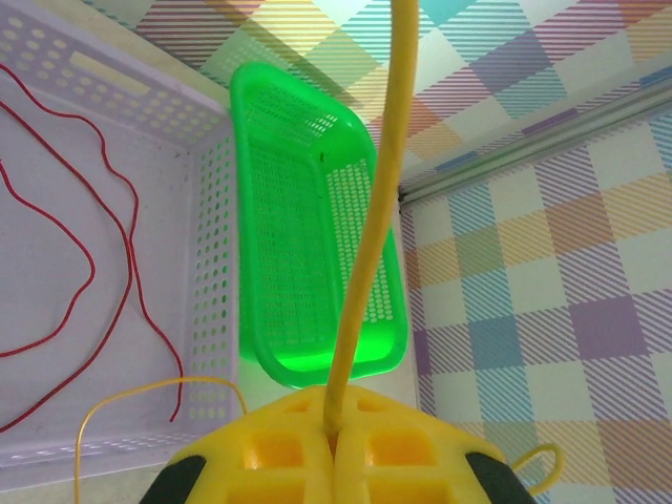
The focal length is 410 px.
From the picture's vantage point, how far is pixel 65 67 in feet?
1.185

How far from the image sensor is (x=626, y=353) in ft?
1.981

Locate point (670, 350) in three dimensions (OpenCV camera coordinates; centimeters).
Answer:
(47.7, 13.6, 57.1)

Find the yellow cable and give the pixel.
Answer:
[364,263]

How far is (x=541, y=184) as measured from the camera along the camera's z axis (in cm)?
74.0

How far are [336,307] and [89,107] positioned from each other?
39.0 centimetres

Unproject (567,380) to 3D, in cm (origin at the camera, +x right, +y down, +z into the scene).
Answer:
(37.5, 20.1, 64.5)

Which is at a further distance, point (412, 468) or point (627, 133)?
point (627, 133)

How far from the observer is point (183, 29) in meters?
0.499

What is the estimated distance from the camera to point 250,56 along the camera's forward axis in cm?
54.3

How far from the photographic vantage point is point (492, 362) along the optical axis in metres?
0.729

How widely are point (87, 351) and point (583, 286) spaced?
69.1 centimetres

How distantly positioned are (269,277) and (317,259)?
10.2 centimetres

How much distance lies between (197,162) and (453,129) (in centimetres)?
45.2

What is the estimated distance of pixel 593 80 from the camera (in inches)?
24.31

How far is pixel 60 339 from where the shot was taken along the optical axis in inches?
13.41

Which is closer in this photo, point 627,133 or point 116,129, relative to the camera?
point 116,129
